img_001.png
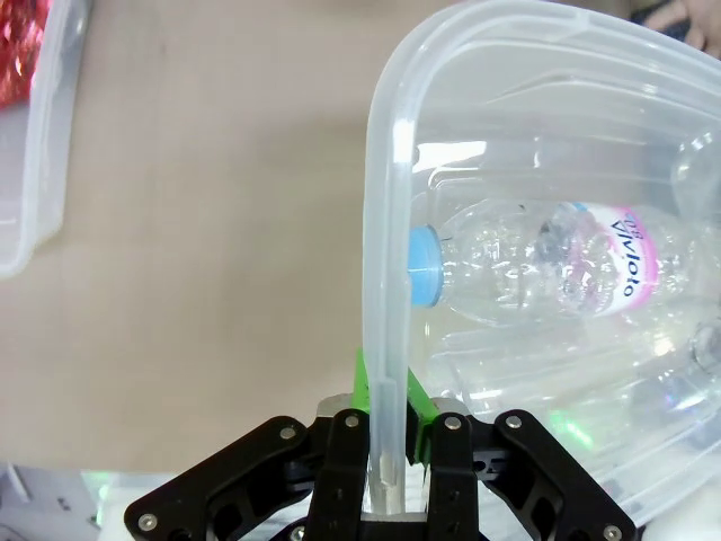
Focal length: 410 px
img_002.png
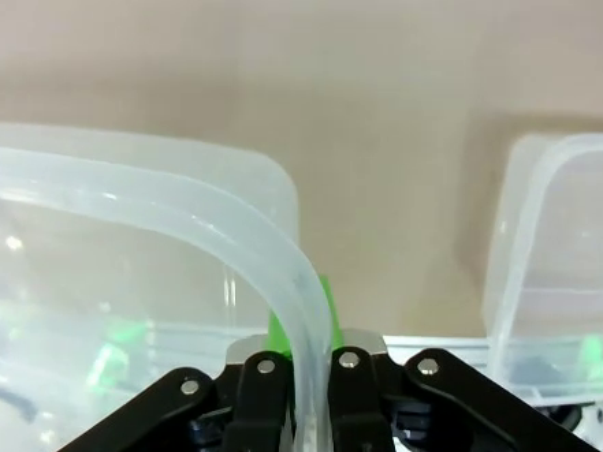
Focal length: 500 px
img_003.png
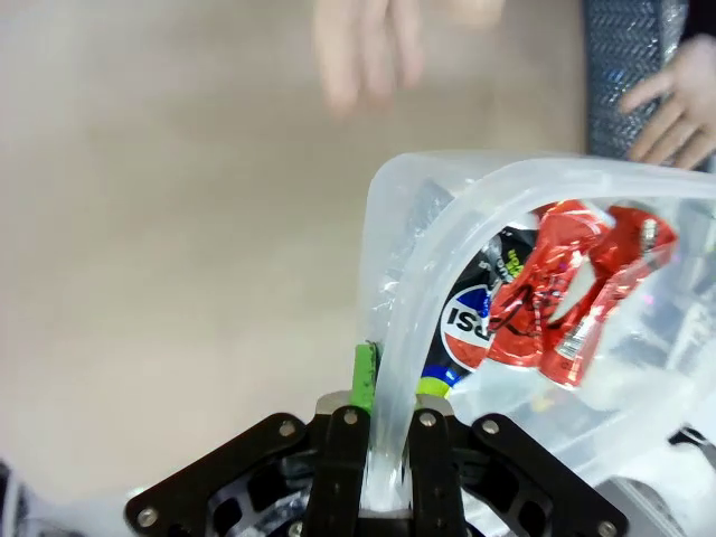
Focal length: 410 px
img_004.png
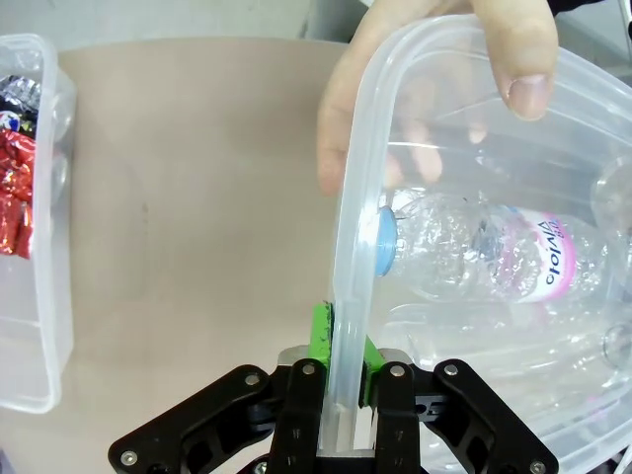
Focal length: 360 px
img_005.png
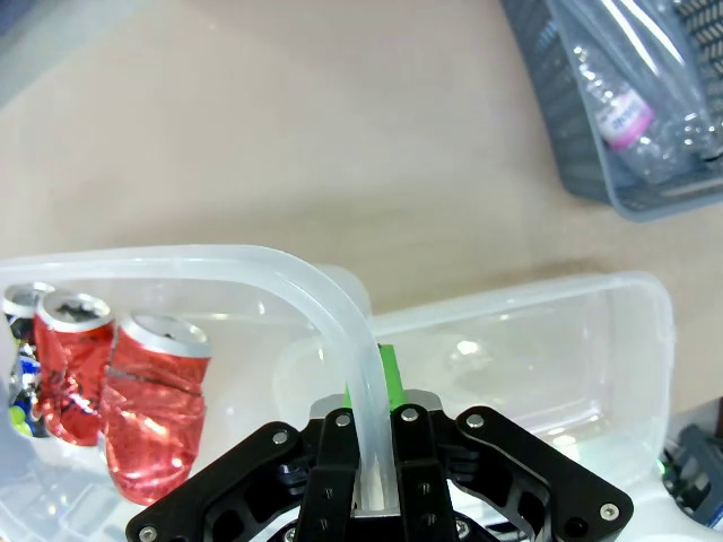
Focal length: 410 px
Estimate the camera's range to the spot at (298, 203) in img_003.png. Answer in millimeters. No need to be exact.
372 mm
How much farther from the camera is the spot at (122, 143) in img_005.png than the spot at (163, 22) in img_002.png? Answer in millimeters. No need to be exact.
57 mm
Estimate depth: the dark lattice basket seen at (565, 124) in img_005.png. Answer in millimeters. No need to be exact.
274 mm
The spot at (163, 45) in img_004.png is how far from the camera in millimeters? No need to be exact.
296 mm
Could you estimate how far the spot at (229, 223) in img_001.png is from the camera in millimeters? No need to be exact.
351 mm
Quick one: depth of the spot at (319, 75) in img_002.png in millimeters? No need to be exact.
341 mm
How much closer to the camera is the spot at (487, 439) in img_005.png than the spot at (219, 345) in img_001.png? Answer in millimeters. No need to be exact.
278 mm
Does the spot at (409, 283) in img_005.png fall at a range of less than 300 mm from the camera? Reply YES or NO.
NO
